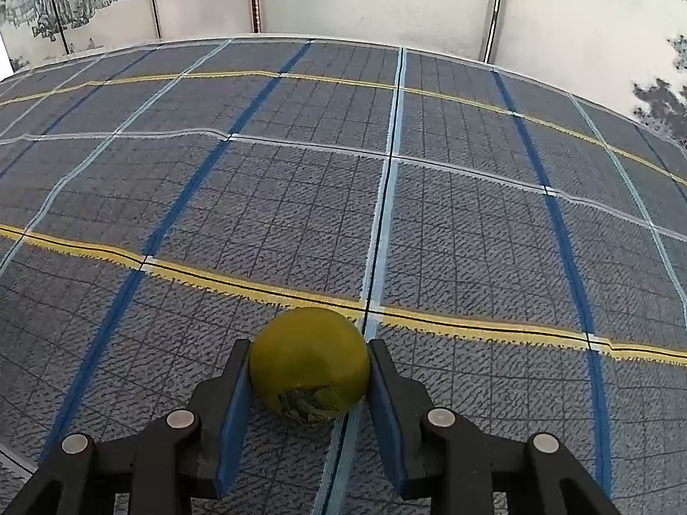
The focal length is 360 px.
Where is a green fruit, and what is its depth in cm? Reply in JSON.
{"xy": [309, 361], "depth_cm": 9.7}
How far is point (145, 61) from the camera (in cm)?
35.5
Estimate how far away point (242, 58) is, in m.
0.326
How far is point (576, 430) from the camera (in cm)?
9.9
